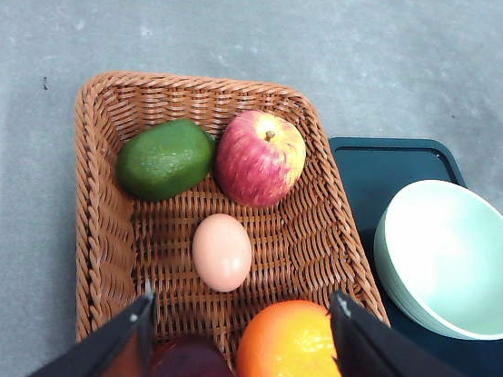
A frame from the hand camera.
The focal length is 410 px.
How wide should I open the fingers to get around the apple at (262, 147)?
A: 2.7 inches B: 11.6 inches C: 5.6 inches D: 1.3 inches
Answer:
A
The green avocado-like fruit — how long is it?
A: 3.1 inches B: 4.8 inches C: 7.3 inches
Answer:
A
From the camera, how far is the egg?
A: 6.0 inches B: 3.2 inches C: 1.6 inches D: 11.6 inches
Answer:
D
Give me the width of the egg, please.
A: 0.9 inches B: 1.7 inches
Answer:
B
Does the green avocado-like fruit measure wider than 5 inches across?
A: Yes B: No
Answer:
B
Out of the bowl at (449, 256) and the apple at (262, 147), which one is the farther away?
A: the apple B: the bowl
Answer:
B
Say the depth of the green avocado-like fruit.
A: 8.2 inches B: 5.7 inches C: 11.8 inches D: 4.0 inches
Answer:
C
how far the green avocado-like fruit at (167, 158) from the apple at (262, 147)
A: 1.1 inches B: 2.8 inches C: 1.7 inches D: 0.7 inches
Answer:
B
